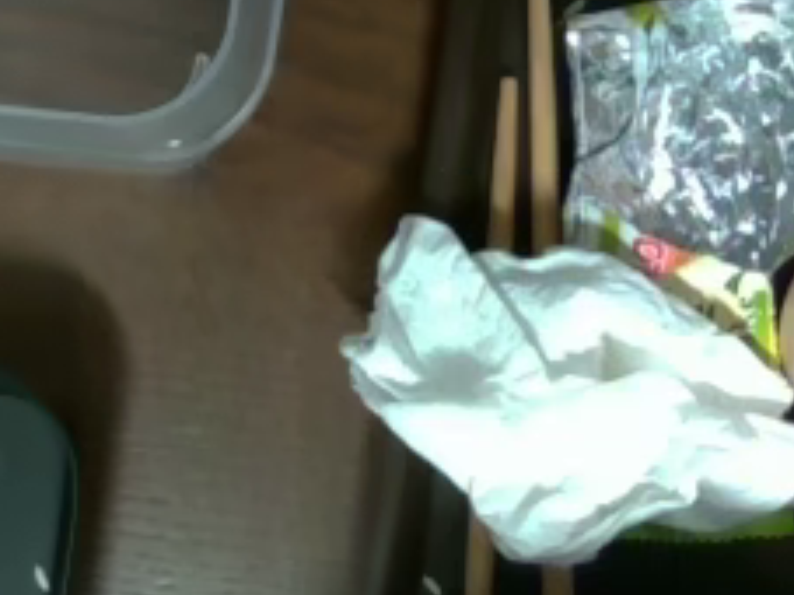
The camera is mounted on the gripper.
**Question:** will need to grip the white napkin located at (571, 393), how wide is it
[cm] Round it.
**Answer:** ~6 cm.

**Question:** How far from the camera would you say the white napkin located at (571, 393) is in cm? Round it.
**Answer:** ~24 cm.

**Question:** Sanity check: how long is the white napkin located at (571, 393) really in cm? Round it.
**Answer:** ~10 cm.

